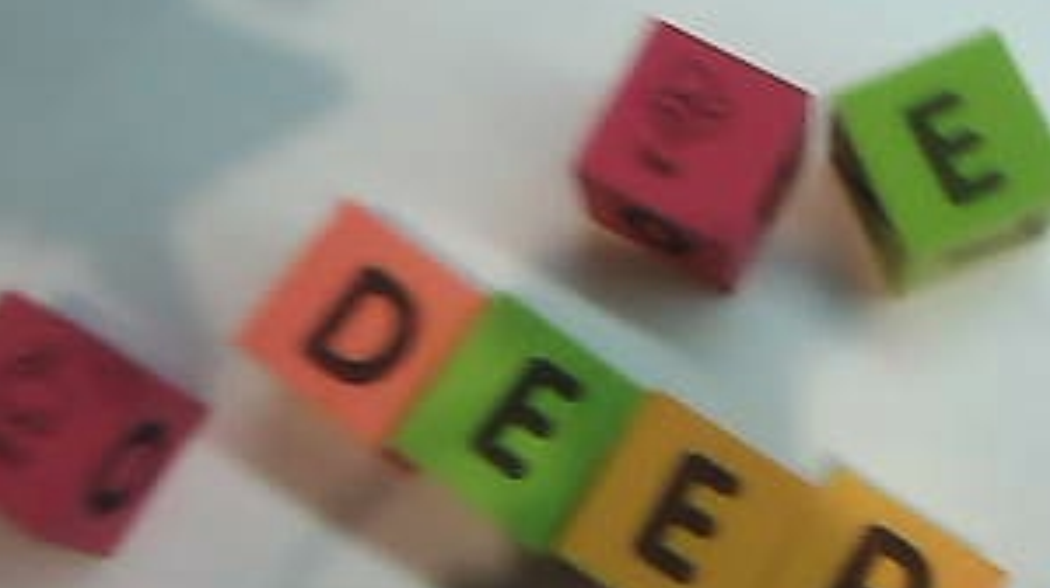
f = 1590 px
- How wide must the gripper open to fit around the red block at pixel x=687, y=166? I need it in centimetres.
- about 5.4 cm
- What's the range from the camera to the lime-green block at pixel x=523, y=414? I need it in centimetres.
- about 41.7 cm
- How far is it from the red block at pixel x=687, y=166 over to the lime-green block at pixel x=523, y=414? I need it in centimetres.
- about 8.0 cm
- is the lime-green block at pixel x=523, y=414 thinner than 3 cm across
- no
